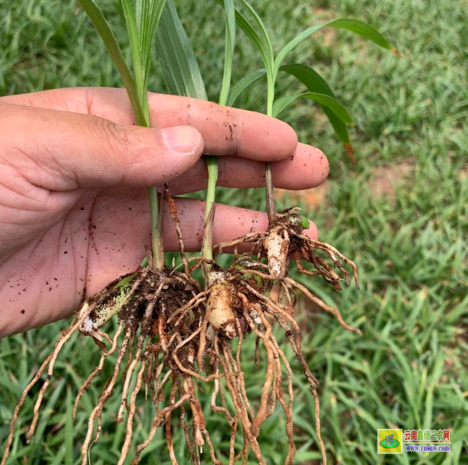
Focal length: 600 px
How far is the green leaf located at [338, 25] from me, looking through this camera? -> 25.9cm
What is the true length of the pale root located at [221, 310], not its size in pixels? -> 1.9cm
Which one is closer up, the green stem located at [269, 164] or the root located at [97, 369]? -> The root
Can u tell how long the green stem located at [269, 164] is -> 6.3cm
What does the root located at [97, 369] measure across? -> 0.2cm
how wide the pale root located at [221, 310] is? -> 0.9cm
